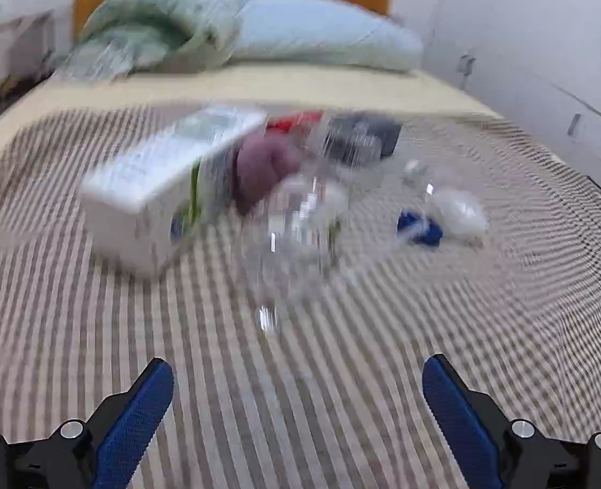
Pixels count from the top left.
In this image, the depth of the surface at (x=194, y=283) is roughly 244 millimeters.
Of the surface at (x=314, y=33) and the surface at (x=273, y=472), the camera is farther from the surface at (x=314, y=33).
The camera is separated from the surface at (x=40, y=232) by 258 millimeters.
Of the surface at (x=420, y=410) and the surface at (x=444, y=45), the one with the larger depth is the surface at (x=444, y=45).
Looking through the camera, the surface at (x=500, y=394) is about 201 millimeters away.
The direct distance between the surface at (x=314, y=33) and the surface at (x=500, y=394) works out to 1219 millimeters.
